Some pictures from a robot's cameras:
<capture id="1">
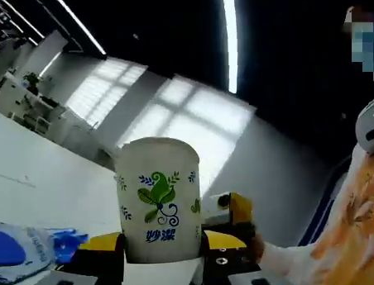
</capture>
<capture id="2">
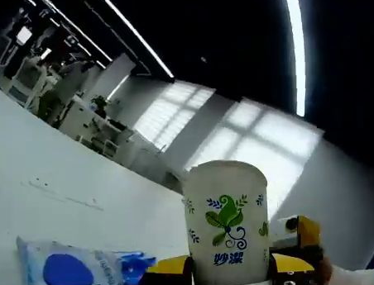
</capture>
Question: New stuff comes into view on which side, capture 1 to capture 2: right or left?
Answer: Left

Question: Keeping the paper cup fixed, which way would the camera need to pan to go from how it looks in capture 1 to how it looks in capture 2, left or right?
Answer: Left

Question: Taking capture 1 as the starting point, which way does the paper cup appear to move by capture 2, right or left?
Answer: Right

